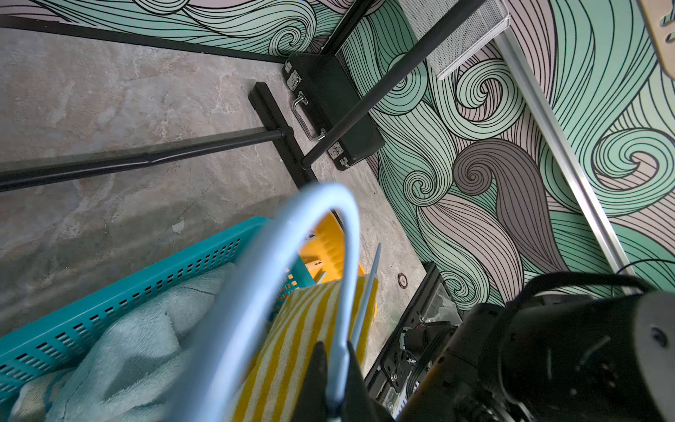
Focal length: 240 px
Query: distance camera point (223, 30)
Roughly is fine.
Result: 52 cm
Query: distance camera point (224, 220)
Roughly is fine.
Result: 40 cm
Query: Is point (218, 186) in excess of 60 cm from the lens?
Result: no
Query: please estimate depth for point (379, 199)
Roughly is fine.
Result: 73 cm
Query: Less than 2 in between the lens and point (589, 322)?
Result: no
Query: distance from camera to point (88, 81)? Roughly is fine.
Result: 34 cm
